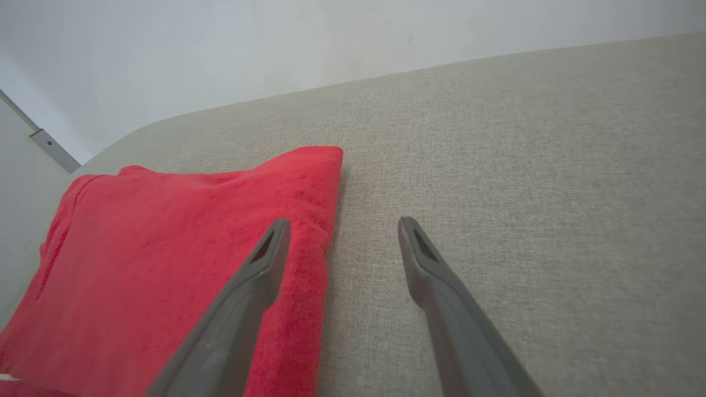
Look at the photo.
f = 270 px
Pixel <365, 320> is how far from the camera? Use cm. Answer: Its depth is about 12.3 centimeters.
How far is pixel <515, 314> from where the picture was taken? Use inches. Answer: About 4.2 inches from the camera.
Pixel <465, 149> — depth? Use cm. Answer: 17.9 centimeters, roughly.
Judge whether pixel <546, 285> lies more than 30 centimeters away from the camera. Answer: No
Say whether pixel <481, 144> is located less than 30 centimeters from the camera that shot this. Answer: Yes
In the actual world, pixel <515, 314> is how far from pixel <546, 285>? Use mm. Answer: roughly 19 millimeters
